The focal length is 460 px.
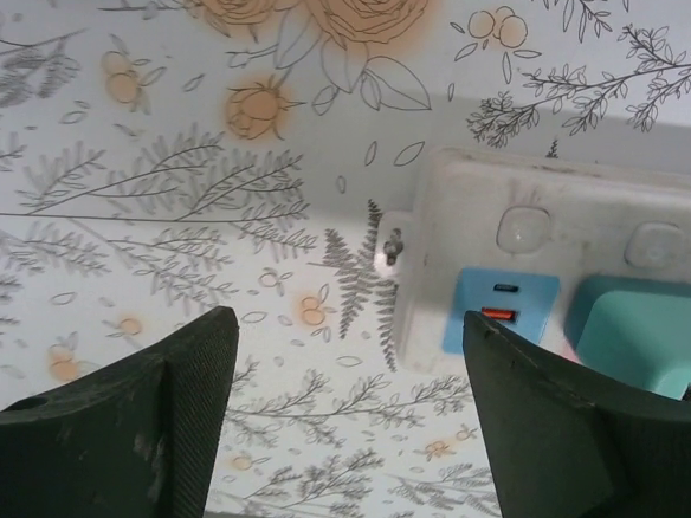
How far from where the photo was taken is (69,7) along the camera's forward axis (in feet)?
0.48

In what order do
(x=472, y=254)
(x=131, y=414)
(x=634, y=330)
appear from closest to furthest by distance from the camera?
(x=131, y=414) < (x=634, y=330) < (x=472, y=254)

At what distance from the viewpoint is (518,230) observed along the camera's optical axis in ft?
0.47

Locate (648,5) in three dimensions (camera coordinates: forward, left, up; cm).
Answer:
(14.4, -9.5, 7.9)

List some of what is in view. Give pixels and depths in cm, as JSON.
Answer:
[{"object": "teal plug", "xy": [657, 342], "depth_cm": 11.7}, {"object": "power strip", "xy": [527, 188], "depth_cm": 13.8}, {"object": "blue USB module", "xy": [503, 305], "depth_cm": 15.5}]

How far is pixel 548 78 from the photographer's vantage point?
0.15 metres

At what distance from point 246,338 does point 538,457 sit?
13.7 centimetres

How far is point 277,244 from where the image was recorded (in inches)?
7.10

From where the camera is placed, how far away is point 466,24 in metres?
0.15

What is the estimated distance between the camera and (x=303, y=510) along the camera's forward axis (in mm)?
244

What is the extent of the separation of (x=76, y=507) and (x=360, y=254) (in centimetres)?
12.9

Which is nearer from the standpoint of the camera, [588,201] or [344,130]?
[588,201]

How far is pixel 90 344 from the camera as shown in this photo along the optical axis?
20.2 centimetres

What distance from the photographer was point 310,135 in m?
0.16

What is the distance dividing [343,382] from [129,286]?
100 mm

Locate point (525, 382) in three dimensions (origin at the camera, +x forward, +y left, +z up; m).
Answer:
(0.094, -0.037, -0.025)

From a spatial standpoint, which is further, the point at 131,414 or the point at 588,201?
the point at 588,201

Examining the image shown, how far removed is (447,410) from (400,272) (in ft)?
0.25
